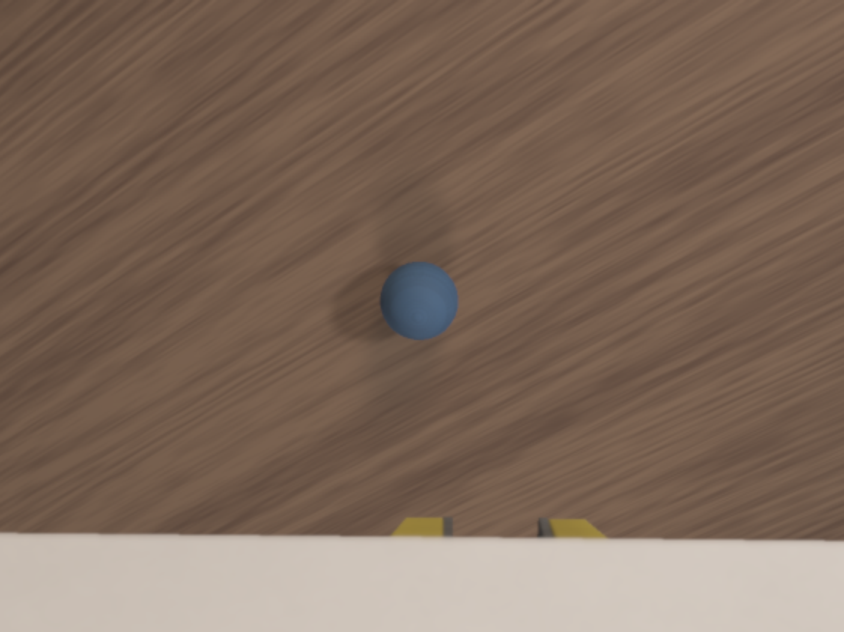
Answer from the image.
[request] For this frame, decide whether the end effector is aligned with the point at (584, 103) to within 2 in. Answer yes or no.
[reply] no
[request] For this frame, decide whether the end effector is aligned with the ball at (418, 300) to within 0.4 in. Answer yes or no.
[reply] no
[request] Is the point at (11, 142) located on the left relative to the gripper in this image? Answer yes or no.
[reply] yes
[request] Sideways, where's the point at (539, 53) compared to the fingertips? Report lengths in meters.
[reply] 0.035 m right, roughly.
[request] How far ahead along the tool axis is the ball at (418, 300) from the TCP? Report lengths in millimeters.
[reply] Close to 229 mm.
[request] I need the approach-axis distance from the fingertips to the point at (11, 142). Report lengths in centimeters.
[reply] Estimated 25.2 cm.
